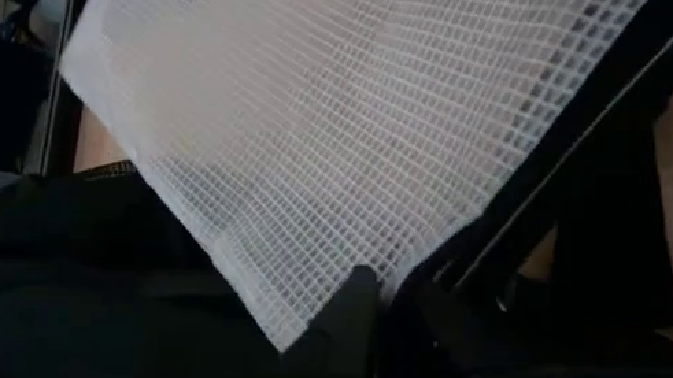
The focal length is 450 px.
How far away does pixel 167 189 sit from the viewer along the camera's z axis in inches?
7.64

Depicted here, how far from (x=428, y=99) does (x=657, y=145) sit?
2.50 inches

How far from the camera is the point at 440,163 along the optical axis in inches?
5.08

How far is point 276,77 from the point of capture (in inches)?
7.23

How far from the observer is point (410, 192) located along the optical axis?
0.427 ft

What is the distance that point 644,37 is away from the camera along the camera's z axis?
4.42 inches

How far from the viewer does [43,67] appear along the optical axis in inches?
124.39

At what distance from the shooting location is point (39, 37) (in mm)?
3286

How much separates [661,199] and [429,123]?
0.212 ft

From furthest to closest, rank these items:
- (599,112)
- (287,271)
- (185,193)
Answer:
(185,193) > (287,271) > (599,112)

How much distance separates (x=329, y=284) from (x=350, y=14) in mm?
104

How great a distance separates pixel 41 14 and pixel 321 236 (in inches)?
151.44

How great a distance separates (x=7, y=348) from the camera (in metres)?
0.170

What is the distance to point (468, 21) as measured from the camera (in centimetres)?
14.1

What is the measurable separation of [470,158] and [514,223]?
0.071 feet

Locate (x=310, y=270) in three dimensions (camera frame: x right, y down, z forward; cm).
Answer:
(-0.8, 2.5, 13.5)

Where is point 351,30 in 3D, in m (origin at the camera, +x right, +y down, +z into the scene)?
(0.006, -0.059, 0.169)

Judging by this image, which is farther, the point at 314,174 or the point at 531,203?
the point at 314,174

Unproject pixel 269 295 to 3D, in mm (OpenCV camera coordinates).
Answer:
(-21, 34, 139)

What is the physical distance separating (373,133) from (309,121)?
3.0 cm

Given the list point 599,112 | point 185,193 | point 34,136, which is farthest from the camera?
point 34,136

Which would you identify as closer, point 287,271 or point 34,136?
point 287,271

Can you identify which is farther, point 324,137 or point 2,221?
point 2,221
